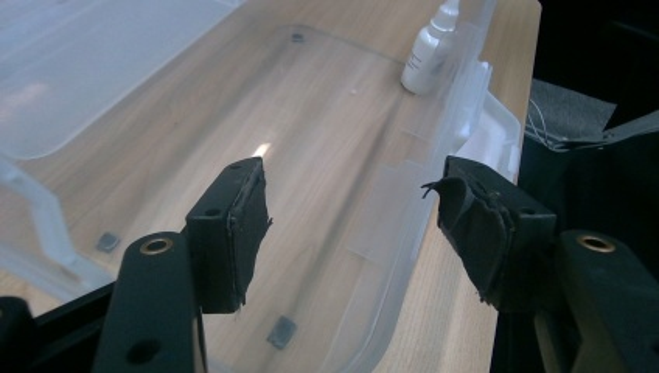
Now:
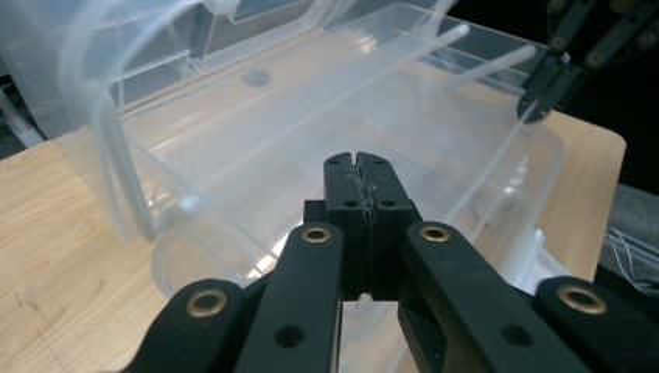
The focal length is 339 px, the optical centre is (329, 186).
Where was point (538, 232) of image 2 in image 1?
[484, 64]
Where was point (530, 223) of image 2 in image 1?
[473, 56]
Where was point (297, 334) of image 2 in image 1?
on the gripper
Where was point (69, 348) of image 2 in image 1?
out of view
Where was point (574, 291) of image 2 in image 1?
on the gripper
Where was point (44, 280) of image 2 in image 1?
out of view
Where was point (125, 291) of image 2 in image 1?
out of view
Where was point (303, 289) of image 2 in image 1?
on the gripper
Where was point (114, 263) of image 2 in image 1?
out of view
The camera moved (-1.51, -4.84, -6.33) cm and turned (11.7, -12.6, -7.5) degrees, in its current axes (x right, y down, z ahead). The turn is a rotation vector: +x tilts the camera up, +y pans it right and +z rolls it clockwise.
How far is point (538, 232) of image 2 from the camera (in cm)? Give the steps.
In image 1: (484, 64)
Lens distortion: small
With the camera's turn undone = (484, 64) rotated by (-11.7, 12.6, 7.5) degrees = (587, 154)
Disparity in y = 154 - 232 = -78 px
Pixels from centre = 154 - 186 = -32 px
Depth = (focal length × move down - pixels from centre × move ahead) / disparity = (339 × (-4.84) - (-32) × (-6.33)) / (-78) = (-1640.76 - 202.56) / (-78) = -1843.32 / (-78) = 23.6 cm
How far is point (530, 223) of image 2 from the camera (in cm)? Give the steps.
In image 1: (473, 56)
Lens distortion: small
With the camera's turn undone = (473, 56) rotated by (-11.7, 12.6, 7.5) degrees = (574, 145)
Disparity in y = 145 - 223 = -78 px
Pixels from centre = 145 - 186 = -41 px
Depth = (focal length × move down - pixels from centre × move ahead) / disparity = (339 × (-4.84) - (-41) × (-6.33)) / (-78) = (-1640.76 - 259.53) / (-78) = -1900.29 / (-78) = 24.4 cm
